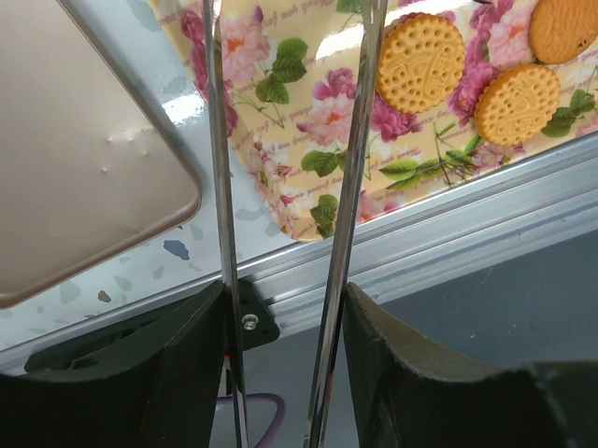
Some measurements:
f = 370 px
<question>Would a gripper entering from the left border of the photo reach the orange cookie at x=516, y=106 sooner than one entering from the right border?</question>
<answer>No.</answer>
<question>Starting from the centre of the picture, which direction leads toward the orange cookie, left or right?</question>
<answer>Right.</answer>
